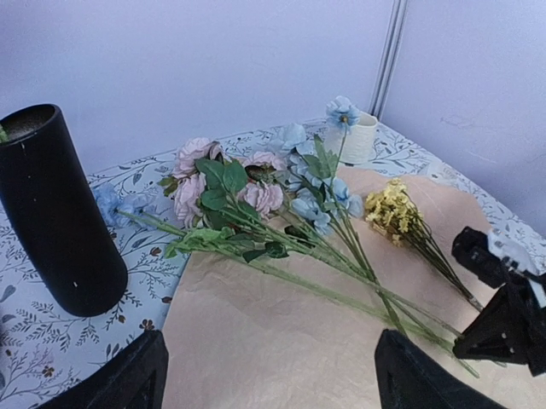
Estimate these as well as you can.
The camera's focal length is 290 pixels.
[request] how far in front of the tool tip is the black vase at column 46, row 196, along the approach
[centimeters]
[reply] Roughly 9.6 cm.
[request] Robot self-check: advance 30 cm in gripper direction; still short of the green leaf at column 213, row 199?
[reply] No.
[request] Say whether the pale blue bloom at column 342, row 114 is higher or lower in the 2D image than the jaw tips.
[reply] Higher.
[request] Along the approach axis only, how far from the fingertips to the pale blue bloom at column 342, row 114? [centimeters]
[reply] Roughly 40.2 cm.
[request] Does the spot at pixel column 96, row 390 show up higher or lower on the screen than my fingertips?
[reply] Lower.
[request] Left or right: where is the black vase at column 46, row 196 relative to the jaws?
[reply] Left.
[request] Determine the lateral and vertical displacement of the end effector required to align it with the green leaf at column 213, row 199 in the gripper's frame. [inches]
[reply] 2.5 in left / 1.9 in down.
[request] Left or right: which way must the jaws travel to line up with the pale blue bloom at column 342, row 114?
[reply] Right.
